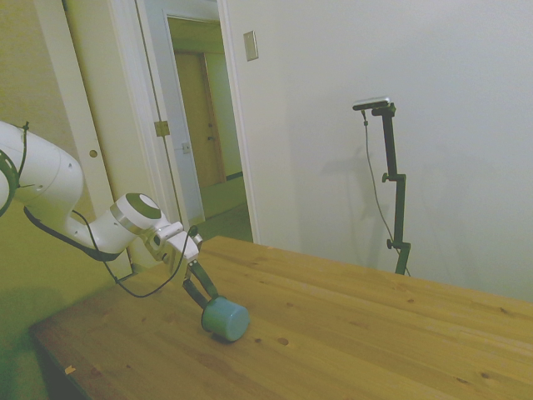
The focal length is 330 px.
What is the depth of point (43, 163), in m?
0.514
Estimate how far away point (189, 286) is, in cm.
83.6
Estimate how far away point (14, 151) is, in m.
0.476
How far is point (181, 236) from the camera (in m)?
0.762
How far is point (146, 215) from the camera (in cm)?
75.3
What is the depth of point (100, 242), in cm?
73.0
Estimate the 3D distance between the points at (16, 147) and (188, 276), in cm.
49.5
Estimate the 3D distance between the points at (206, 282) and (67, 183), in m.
0.358
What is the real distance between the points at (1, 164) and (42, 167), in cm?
10.2
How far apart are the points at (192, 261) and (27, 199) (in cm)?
34.9
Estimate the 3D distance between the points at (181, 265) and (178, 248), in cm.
5.9
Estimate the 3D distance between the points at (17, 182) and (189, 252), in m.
0.352
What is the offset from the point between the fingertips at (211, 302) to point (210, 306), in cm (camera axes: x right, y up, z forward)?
-1.0, -1.9, 3.4
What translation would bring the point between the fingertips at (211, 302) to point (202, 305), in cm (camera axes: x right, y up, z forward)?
-2.8, -1.6, 3.0
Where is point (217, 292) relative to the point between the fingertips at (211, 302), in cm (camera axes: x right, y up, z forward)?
1.8, 3.4, -2.9
